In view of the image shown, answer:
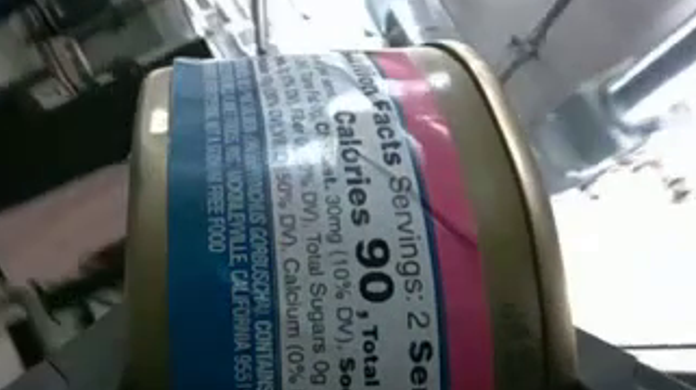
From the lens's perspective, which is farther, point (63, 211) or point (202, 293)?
point (63, 211)

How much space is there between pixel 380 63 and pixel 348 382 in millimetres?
42

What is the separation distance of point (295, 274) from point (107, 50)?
5088 mm

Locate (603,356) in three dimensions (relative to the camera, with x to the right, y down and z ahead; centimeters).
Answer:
(2.7, 1.7, 8.0)

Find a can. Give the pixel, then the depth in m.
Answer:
(341,304), 0.072 m

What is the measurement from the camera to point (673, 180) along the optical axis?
285.0 centimetres

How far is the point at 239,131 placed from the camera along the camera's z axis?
0.262 ft

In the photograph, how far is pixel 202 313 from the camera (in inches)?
2.74

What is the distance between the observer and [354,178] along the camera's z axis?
7.8 cm

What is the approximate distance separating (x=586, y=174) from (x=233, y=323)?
3154 mm

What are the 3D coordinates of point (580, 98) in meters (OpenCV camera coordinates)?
(0.871, -0.370, 2.802)

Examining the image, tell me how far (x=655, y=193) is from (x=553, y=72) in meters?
0.825

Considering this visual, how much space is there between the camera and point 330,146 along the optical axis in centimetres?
8.0

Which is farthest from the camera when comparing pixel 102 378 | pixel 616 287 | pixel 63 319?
pixel 616 287

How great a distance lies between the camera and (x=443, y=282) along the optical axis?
7.5 cm

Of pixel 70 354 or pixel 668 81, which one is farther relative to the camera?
pixel 668 81

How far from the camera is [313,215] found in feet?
0.247

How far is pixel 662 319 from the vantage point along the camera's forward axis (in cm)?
311.4
